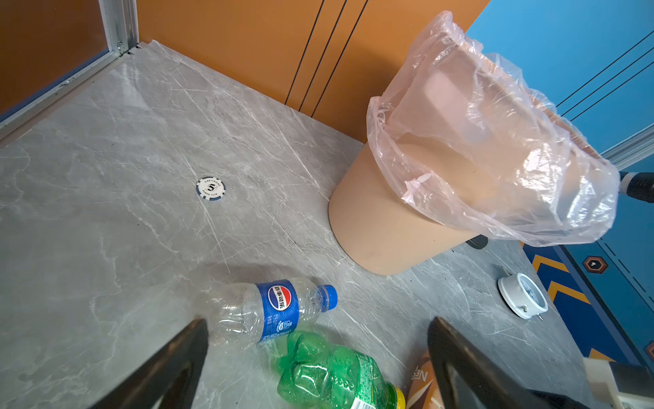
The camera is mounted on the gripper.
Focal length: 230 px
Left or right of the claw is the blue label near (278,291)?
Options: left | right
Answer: left
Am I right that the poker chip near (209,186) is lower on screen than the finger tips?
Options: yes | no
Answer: no
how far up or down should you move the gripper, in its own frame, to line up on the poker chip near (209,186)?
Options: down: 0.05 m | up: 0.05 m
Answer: down: 0.05 m
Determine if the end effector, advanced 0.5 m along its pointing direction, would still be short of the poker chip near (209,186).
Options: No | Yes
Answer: No
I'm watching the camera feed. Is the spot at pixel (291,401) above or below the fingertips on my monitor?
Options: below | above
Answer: below
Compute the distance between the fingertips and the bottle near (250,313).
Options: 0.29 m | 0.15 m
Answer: 0.15 m
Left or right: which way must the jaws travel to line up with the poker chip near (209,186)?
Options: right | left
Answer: left
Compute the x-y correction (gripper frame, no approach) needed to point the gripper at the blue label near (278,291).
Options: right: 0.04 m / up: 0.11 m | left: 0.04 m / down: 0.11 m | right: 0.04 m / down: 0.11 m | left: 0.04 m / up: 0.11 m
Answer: left: 0.04 m / down: 0.11 m
